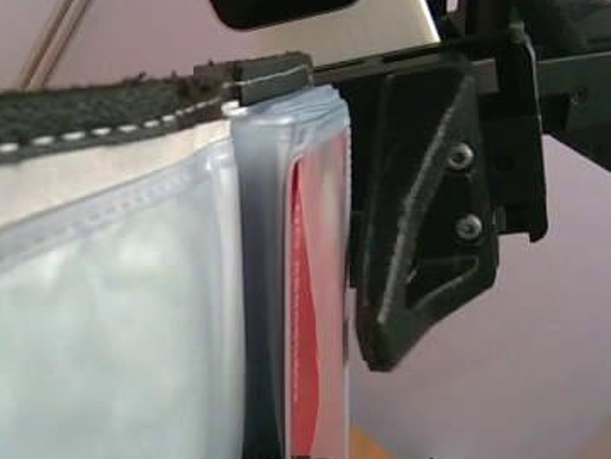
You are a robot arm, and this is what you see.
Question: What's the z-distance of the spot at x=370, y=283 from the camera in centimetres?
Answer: ~14.0 centimeters

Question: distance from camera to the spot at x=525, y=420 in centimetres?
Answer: ~81.0 centimeters

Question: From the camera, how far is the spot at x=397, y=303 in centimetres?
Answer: ~14.8 centimeters

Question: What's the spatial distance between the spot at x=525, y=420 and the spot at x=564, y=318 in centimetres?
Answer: ~13.8 centimeters

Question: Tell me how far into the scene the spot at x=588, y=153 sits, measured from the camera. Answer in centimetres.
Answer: ~28.7 centimeters

